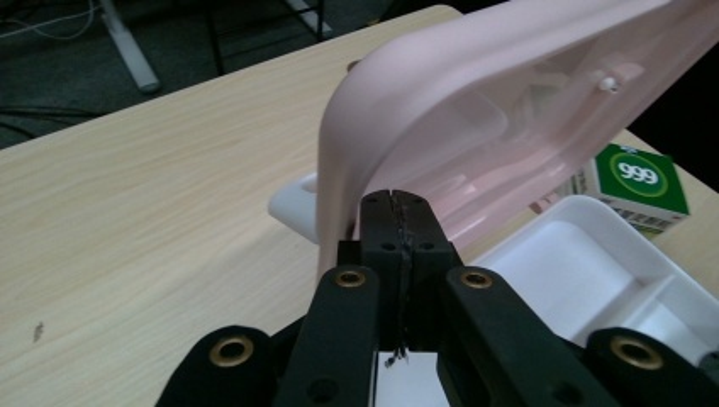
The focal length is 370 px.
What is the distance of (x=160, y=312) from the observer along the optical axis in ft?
1.027

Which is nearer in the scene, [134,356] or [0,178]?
[134,356]

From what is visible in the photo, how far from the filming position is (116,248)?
13.44 inches

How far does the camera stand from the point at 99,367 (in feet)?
0.939

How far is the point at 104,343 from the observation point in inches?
11.64

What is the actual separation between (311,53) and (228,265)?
1.117 feet

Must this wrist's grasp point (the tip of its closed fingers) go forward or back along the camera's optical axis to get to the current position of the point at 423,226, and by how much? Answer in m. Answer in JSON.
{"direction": "back", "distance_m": 0.022}

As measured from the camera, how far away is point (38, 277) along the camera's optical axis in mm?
319

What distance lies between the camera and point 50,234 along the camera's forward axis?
341 mm

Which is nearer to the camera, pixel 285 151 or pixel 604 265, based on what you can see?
pixel 604 265

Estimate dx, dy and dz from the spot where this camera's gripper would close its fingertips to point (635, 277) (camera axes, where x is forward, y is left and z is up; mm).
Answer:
(143, -184, -44)

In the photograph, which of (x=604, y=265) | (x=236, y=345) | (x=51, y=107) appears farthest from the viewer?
(x=51, y=107)

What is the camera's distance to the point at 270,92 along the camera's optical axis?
48.0 centimetres

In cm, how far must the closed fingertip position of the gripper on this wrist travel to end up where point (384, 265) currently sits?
3.3

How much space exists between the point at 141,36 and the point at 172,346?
1.659 metres

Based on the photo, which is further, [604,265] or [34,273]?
[34,273]

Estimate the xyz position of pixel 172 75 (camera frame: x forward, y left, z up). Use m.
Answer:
(1.424, 0.729, 0.499)

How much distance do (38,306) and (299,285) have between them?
8.54 inches

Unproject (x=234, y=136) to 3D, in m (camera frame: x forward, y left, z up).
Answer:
(0.433, 0.147, 0.079)

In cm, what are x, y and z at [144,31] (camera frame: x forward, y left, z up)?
(154.9, 91.0, 73.2)

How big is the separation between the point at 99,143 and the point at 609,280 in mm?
506

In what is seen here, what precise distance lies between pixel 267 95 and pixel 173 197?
0.181 metres

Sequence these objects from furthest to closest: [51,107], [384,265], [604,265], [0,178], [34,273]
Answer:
[51,107]
[0,178]
[34,273]
[604,265]
[384,265]

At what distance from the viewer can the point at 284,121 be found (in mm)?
454

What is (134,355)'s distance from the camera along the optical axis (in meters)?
0.293

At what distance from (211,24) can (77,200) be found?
1.069 m

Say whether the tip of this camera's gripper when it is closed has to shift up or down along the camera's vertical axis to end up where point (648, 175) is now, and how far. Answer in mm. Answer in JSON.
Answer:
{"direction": "up", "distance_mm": 37}
